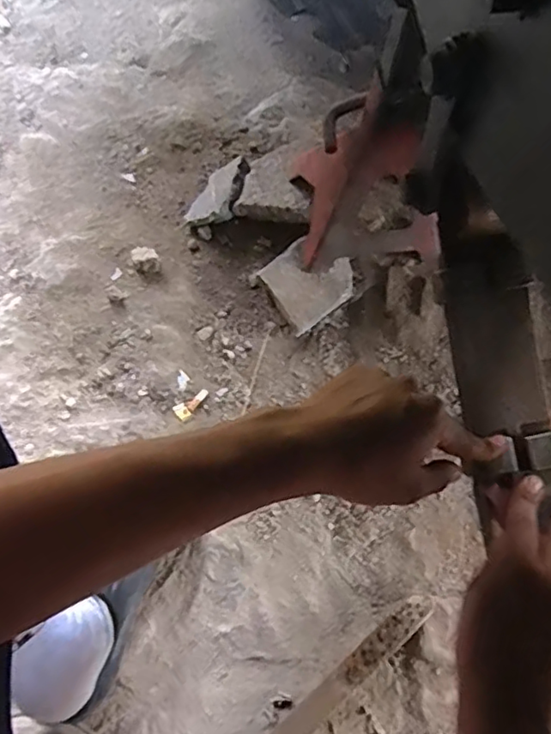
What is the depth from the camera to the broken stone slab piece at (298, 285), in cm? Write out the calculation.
Edges: (280, 312), (349, 258)
Real span across the view: about 11.4 cm
Span in the image = sqrt((349 - 280)^2 + (312 - 258)^2) = 88 px
Focal length: about 600 px
Distance = focal length * real span / span in the image = 600 * 11.4 / 88 = 77.7 cm
